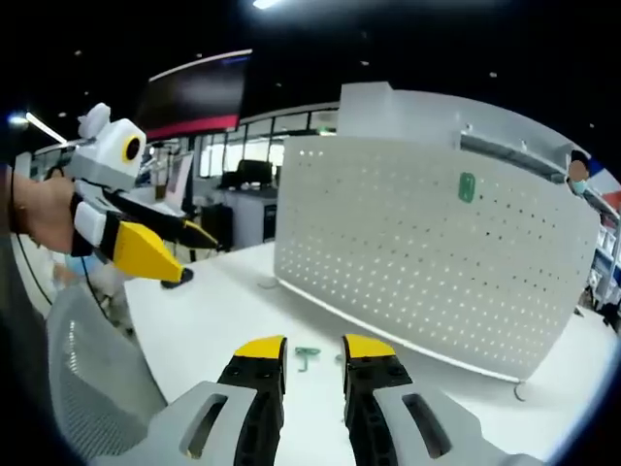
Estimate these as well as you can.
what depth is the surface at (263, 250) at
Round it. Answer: Its depth is about 29 inches.
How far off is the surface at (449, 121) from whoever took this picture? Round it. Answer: That's 76 inches.
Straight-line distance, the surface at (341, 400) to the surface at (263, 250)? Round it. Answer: About 23 inches apart.
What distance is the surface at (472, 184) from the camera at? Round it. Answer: Depth: 9 inches.
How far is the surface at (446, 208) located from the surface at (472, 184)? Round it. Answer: The distance is about 2 inches.
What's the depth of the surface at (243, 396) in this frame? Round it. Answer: Around 2 inches.
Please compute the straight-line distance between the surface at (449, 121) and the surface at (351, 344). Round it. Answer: ~118 inches
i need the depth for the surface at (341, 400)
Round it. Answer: 9 inches.
